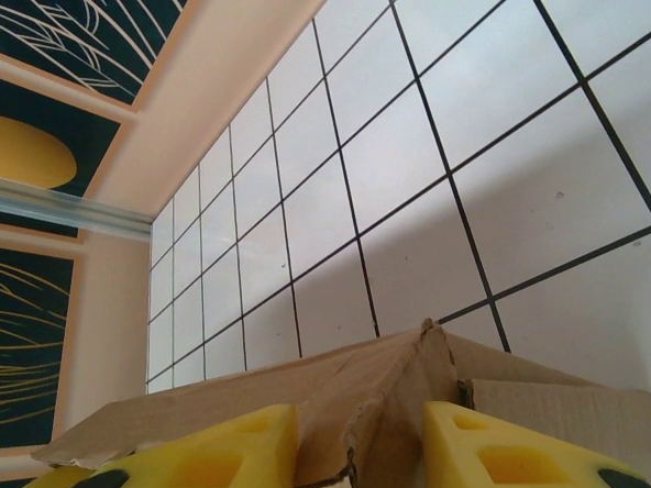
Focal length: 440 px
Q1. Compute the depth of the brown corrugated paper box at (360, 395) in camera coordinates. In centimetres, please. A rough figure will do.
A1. The brown corrugated paper box at (360, 395) sits about 9 centimetres away.

